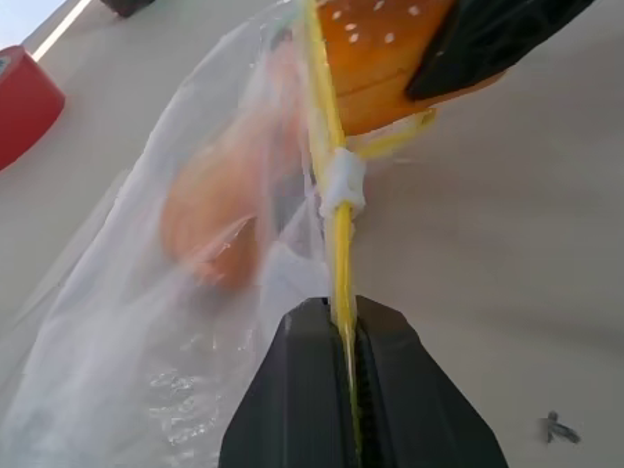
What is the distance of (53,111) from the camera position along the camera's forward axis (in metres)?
0.399

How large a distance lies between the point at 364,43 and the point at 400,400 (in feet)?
0.343

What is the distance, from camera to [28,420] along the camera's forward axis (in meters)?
0.186

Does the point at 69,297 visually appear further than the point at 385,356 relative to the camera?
Yes

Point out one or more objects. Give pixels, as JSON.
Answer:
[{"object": "clear plastic bag", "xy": [137, 387]}]

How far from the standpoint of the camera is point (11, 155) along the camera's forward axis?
1.250ft

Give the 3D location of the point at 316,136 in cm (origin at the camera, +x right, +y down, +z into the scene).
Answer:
(0.1, -2.0, 11.7)

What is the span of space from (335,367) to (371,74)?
0.318 feet

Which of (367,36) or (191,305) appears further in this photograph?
(191,305)

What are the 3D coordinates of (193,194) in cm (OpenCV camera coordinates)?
(-4.7, -1.5, 21.5)

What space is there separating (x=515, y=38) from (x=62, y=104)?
0.361 meters

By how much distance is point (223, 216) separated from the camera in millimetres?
197

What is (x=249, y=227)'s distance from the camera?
0.185 metres

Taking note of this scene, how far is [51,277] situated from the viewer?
0.256 metres

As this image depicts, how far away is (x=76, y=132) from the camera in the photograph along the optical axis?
0.370 m

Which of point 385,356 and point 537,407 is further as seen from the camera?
point 537,407

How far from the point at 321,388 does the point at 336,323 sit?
16 millimetres

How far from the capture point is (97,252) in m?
0.239
